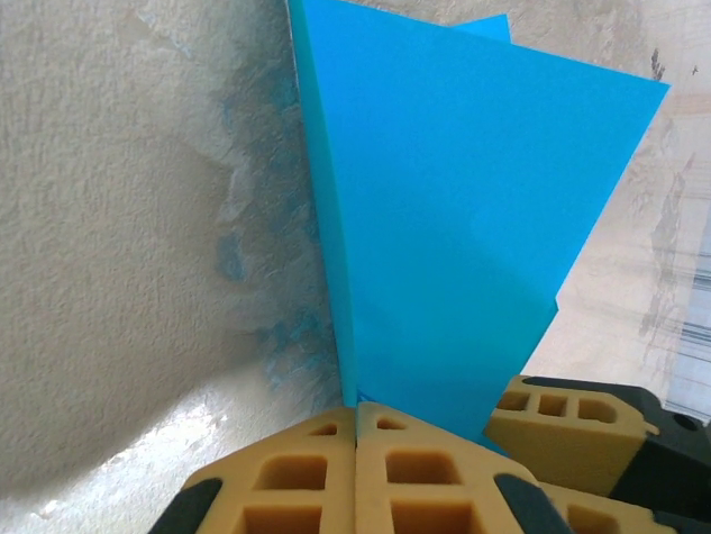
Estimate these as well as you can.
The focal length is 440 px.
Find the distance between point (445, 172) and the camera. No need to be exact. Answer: 0.10 m
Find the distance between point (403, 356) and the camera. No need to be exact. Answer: 0.11 m
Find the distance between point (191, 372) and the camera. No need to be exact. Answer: 0.10 m
